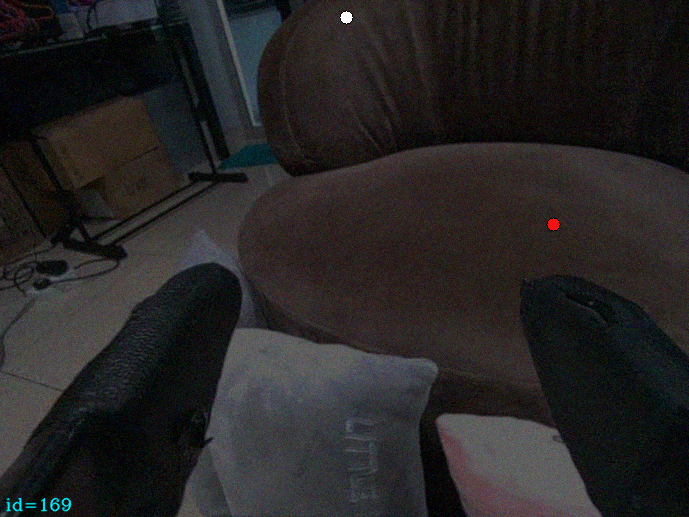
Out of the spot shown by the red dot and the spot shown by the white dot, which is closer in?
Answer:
the spot shown by the red dot
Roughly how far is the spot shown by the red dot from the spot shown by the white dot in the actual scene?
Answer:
roughly 52.3 cm
